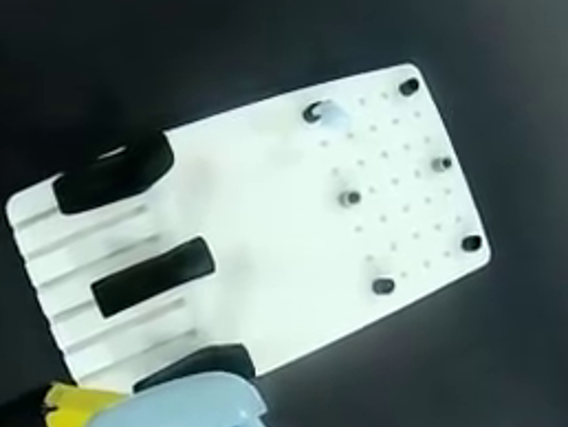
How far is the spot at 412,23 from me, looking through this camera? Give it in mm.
349 millimetres

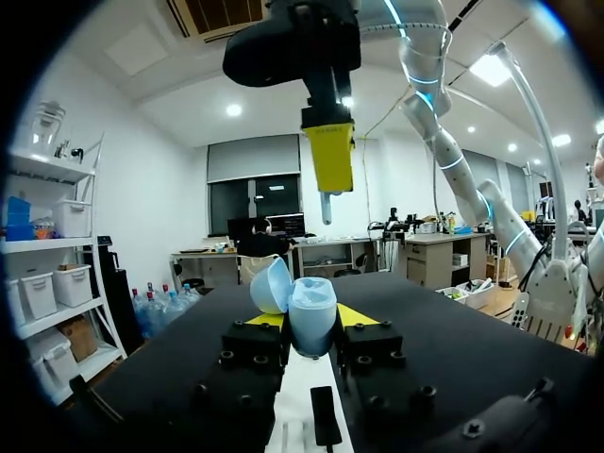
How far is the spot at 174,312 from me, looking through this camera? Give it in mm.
1239 millimetres

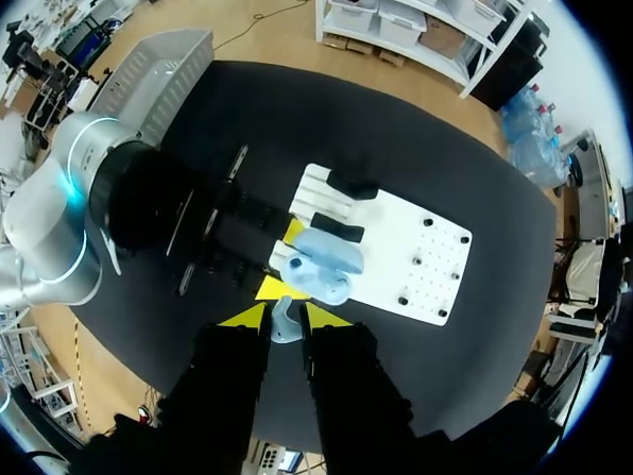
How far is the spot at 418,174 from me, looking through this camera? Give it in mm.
326 millimetres

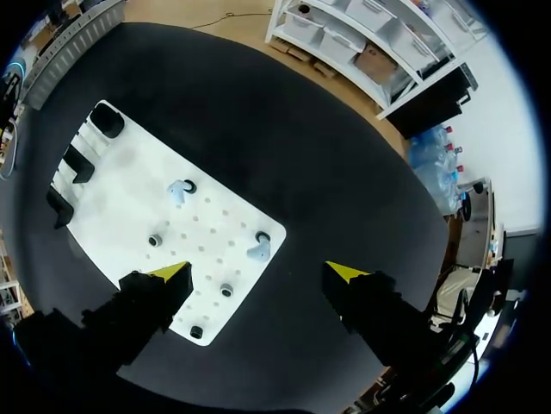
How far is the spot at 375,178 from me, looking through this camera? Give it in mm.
211 millimetres

